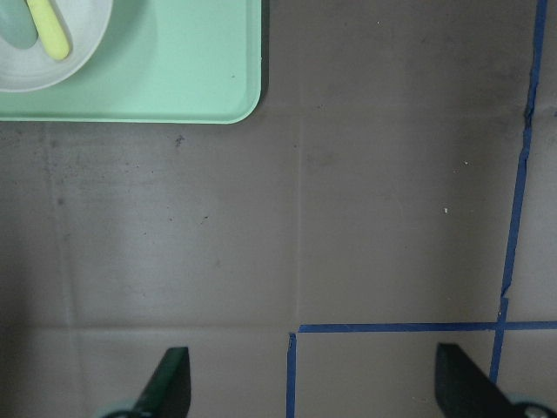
sensor-to-spot at pixel (x=507, y=64) distance = 15.6 inches
depth to the spot at pixel (x=341, y=218) = 16.7 inches
the spot at pixel (x=123, y=245)–the spot at pixel (x=86, y=270) distance = 2.0 inches
